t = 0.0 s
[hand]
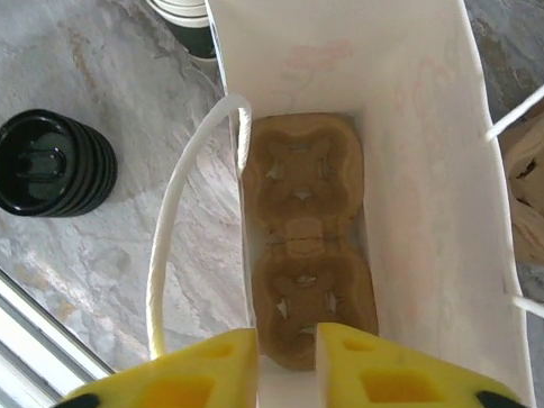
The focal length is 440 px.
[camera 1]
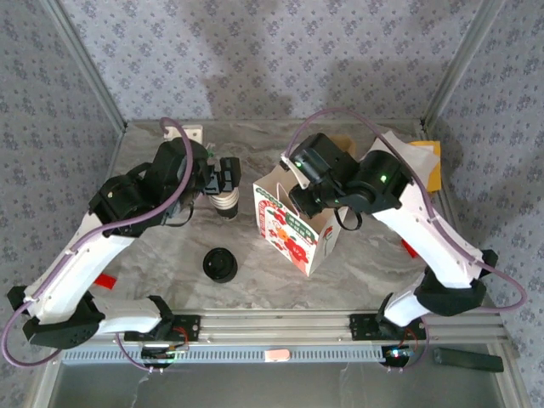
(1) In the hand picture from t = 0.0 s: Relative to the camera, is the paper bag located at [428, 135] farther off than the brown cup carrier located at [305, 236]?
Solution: No.
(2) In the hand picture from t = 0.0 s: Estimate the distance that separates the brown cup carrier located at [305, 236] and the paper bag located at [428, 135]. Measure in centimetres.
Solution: Around 18.0 centimetres.
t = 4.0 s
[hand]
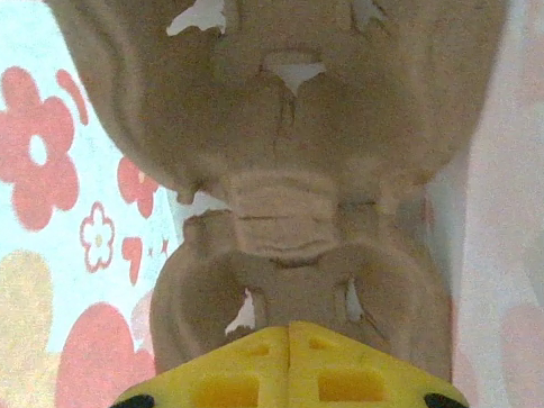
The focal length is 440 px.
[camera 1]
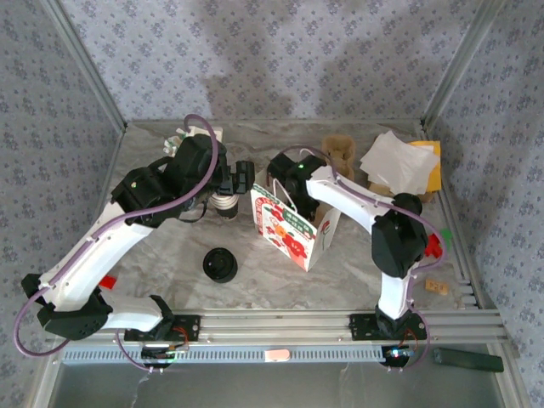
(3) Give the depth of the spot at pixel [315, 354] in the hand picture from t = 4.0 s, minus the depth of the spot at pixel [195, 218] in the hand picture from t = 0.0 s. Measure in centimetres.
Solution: -35.6 centimetres.
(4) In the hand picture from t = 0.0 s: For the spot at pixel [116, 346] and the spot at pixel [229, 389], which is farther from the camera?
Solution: The spot at pixel [116, 346].
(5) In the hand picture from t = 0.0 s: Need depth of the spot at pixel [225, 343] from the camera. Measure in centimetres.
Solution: Around 8.4 centimetres.
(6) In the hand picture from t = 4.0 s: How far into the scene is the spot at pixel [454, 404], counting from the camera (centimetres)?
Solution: Around 6.1 centimetres.
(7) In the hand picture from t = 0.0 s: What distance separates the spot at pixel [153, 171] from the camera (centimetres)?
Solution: Around 43.7 centimetres.
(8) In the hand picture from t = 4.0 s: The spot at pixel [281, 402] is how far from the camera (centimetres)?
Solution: Around 6.3 centimetres.
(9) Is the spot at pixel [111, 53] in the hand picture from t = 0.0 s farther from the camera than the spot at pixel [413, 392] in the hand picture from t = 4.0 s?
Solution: Yes.
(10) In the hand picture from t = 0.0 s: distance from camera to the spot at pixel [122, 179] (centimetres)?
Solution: Around 43.6 centimetres.
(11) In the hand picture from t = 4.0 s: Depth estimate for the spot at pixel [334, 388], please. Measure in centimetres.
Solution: Around 7.3 centimetres.
